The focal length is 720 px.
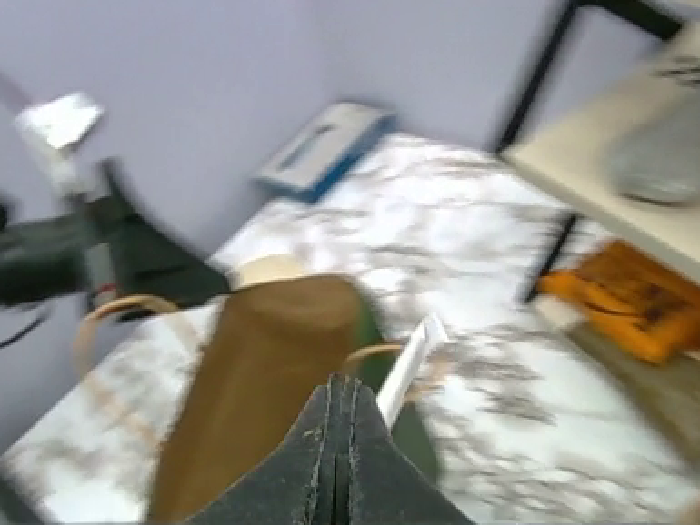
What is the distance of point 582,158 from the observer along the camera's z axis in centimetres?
56.8

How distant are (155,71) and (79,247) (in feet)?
1.693

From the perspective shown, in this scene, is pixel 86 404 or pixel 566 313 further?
pixel 86 404

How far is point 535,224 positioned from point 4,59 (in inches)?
24.82

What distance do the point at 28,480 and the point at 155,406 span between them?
17.1 centimetres

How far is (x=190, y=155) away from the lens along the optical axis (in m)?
1.007

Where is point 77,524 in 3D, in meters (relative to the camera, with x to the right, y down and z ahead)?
(-0.297, 0.285, 0.769)

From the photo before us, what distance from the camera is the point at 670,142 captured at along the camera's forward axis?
1.726 feet

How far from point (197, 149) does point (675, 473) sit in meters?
0.728

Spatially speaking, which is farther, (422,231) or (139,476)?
(422,231)

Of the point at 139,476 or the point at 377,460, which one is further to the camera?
the point at 139,476

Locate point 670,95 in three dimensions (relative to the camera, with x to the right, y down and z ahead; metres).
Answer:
(0.267, -0.139, 0.590)

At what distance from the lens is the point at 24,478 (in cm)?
84.3

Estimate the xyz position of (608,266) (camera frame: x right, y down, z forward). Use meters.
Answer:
(0.252, 0.004, 0.687)

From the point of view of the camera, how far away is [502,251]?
2.780 ft

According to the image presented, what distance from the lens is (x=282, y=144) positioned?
1120mm

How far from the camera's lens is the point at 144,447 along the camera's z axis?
2.672ft

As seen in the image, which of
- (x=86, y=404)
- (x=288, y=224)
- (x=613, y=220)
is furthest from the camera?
(x=288, y=224)

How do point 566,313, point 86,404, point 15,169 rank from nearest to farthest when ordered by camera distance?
point 566,313 < point 15,169 < point 86,404

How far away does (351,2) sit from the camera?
3.280ft

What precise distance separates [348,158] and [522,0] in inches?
13.49

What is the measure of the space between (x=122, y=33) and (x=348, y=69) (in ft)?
1.149

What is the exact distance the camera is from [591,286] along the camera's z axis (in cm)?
68.0
